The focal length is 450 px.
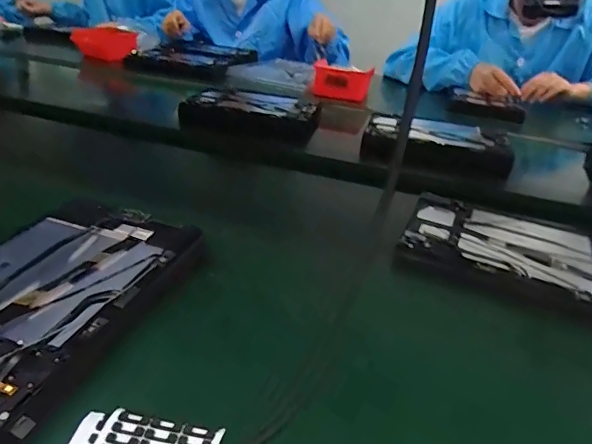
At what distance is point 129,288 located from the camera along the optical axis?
0.35 m

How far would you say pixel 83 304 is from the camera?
0.34 m

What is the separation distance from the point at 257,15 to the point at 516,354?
1.27 m

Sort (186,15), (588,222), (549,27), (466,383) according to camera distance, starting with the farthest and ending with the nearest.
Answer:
(186,15)
(549,27)
(588,222)
(466,383)

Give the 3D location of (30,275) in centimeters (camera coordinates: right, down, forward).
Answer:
(-21.3, 4.3, 35.6)

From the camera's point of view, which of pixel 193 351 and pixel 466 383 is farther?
pixel 466 383

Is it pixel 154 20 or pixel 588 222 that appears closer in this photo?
pixel 588 222

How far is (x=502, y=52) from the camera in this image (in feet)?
3.80

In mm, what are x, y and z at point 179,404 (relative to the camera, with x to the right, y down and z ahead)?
(-97, 153, 371)

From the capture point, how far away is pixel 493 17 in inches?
45.11

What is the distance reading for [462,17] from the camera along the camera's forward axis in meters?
1.17

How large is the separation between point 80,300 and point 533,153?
47.12 inches

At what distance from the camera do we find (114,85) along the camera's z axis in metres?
1.26

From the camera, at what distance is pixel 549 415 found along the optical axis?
0.42 meters

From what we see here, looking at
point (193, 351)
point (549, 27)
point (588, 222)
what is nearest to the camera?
point (193, 351)

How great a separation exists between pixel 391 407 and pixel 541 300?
184 mm

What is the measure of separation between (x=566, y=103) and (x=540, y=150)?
0.13 metres

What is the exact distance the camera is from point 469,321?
0.47m

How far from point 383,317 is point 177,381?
0.732 feet

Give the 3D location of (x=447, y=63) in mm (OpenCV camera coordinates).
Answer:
(367, -382, 1087)

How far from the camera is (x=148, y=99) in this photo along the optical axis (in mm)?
1342

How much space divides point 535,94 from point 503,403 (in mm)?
831

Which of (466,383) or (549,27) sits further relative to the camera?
(549,27)
